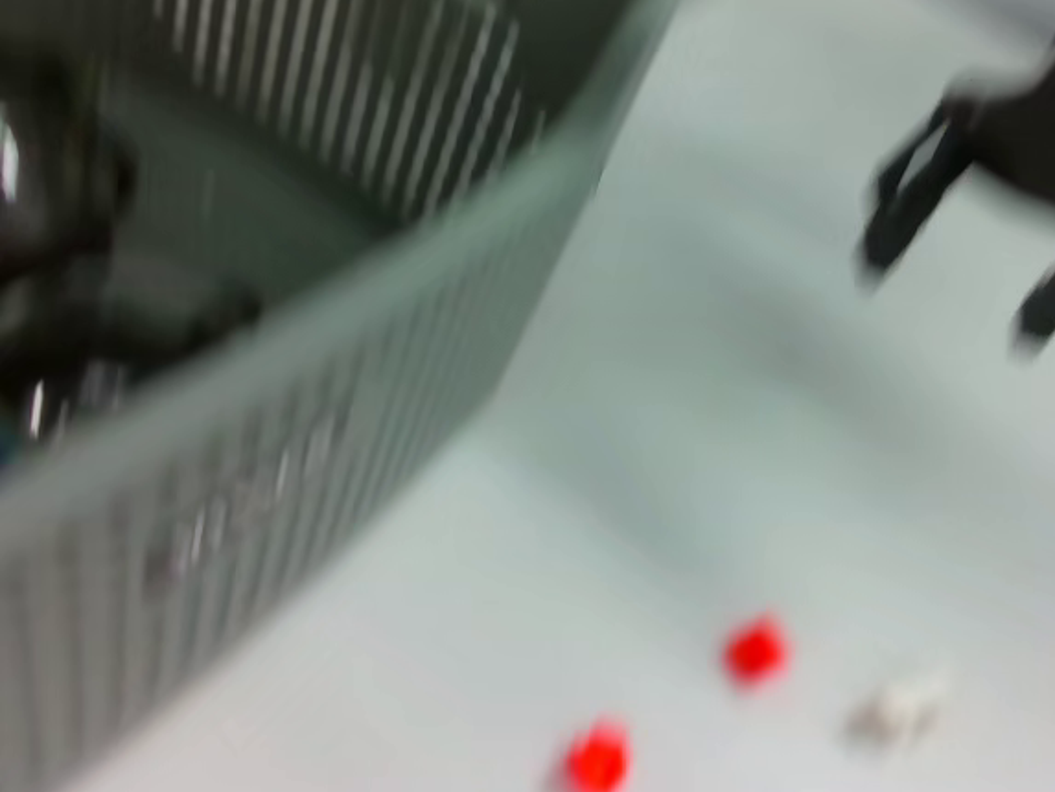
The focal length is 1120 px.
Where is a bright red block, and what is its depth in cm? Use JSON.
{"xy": [759, 647], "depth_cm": 36.6}
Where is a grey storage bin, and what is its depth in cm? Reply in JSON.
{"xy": [418, 91], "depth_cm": 39.5}
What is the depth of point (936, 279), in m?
0.57
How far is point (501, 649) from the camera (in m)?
0.35
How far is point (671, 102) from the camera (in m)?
0.60
